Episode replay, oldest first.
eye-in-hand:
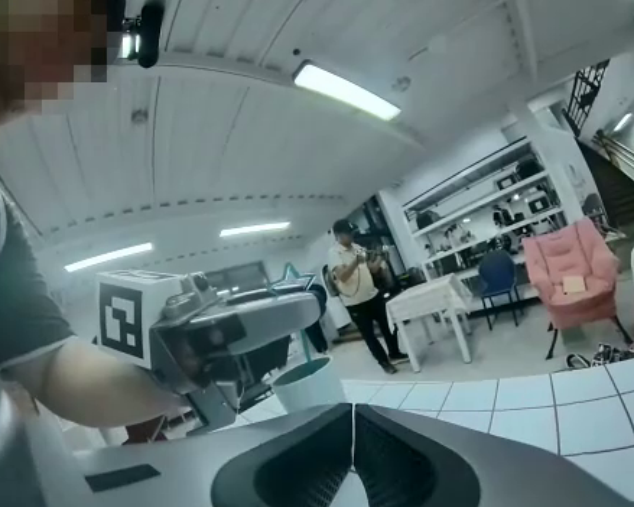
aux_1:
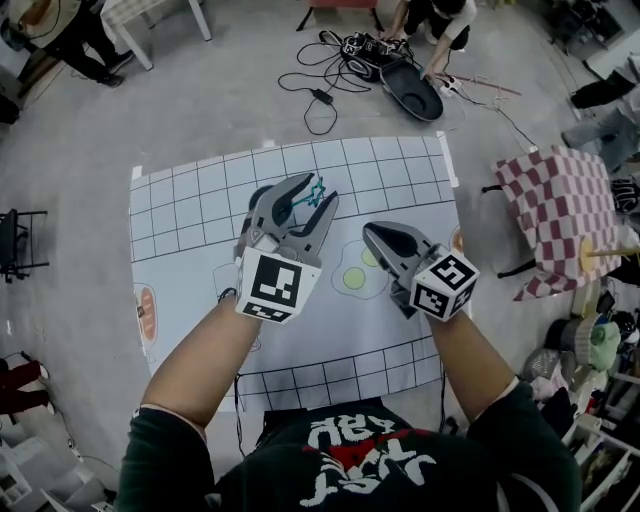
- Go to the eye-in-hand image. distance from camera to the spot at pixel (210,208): 3.09 m
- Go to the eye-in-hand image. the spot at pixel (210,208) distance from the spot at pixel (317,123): 1.82 m
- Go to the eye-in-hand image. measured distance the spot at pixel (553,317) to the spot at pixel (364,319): 1.82 m
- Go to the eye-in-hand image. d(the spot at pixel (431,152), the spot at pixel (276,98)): 3.01 m
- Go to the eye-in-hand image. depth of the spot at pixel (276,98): 1.97 m
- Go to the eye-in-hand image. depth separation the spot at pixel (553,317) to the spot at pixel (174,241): 2.78 m
